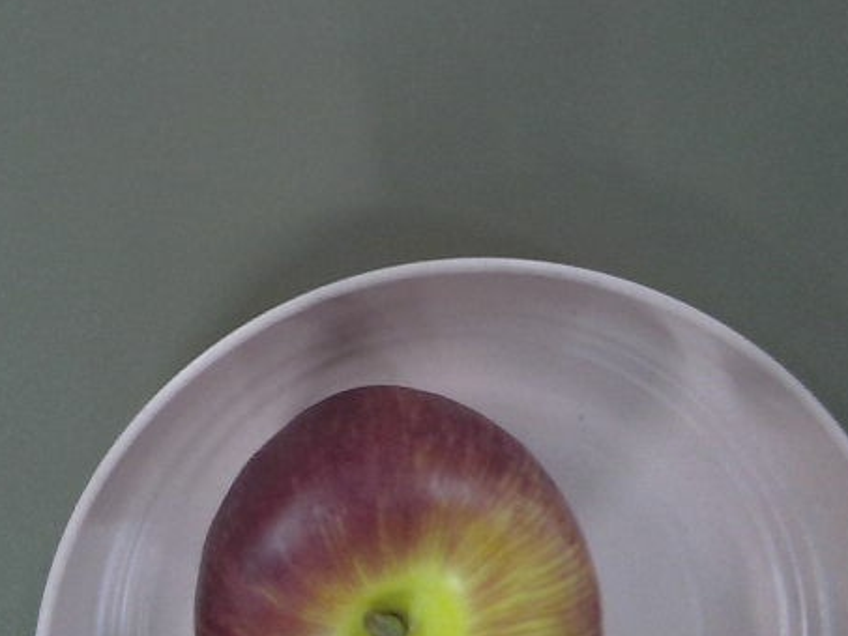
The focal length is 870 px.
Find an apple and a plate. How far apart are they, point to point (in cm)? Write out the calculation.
Apple: pixel (392, 535), depth ≈ 14.7 cm
Plate: pixel (742, 532), depth ≈ 20.8 cm
Offset across the image ≈ 9.2 cm
Depth offset = 20.8 − 14.7 = 6.1 cm
Total distance = √(offset across the image² + depth offset²) = √(9.2² + 6.1²) = 11.0 cm
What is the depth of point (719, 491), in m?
0.207
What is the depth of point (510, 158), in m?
0.214
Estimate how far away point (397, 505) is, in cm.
14.9
